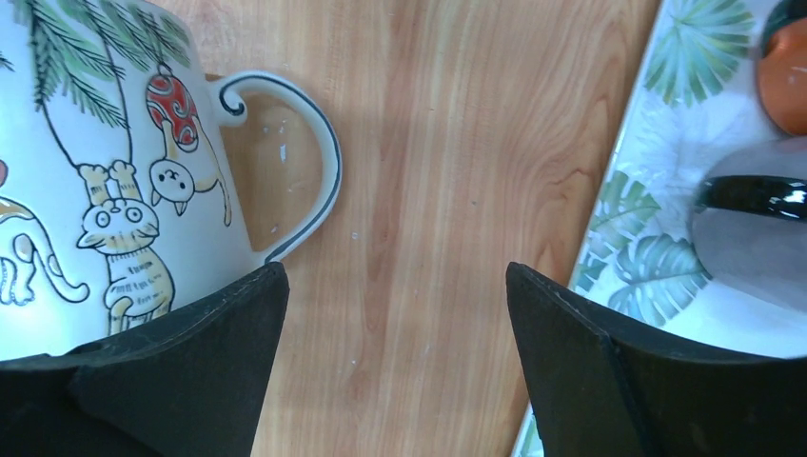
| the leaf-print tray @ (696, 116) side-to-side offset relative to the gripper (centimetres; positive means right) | +16.6 |
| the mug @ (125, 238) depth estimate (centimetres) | 10.9 |
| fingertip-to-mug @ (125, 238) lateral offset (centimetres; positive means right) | -6.8 |
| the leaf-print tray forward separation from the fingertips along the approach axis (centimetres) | 10.4 |
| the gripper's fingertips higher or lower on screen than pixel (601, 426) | higher |
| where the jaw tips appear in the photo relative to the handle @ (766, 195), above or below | below |
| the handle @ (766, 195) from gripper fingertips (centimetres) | 14.5 |
